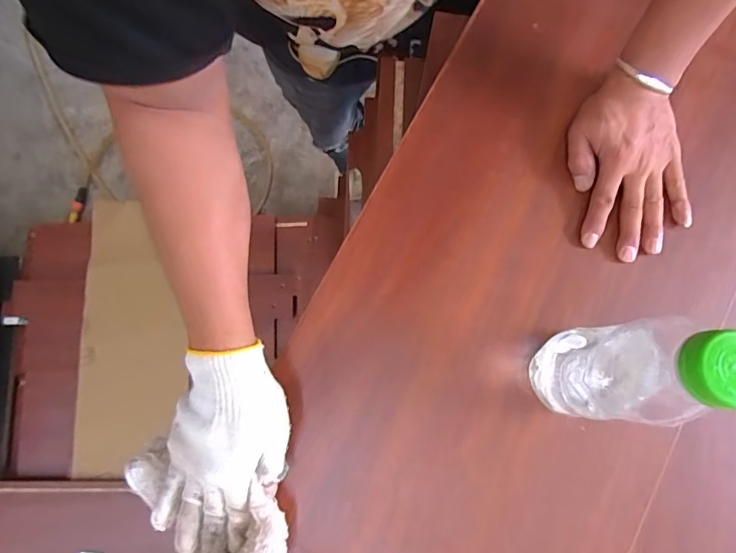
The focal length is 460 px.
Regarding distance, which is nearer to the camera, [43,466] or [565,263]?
[565,263]

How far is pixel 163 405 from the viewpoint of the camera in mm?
1242

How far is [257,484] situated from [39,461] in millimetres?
1138

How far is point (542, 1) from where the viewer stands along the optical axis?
20.29 inches

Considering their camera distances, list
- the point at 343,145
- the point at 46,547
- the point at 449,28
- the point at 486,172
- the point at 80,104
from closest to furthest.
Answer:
the point at 486,172 < the point at 449,28 < the point at 343,145 < the point at 46,547 < the point at 80,104

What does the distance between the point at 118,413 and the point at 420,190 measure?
3.520 feet

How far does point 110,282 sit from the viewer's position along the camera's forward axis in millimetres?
1228

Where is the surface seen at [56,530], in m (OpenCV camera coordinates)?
(-0.767, 0.629, 1.152)

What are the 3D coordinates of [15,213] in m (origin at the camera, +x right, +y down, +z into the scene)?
(-1.080, -0.189, 1.468)

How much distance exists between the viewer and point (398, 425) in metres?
0.430

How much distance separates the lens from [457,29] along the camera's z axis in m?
0.528

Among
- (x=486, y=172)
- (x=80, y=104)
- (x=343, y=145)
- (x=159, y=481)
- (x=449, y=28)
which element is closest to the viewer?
(x=159, y=481)

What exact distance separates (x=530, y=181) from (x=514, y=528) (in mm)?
337

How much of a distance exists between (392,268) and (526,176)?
170 millimetres

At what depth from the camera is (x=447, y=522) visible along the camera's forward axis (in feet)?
1.362

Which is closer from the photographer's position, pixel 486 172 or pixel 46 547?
pixel 486 172

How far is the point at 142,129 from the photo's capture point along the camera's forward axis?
0.375 metres

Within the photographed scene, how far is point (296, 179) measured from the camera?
4.830 ft

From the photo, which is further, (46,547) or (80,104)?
(80,104)

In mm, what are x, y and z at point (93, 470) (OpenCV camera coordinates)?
(-666, 473, 1137)

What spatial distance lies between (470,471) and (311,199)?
1.150 metres

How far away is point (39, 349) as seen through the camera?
1.255 metres

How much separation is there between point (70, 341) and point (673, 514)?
1.442 meters
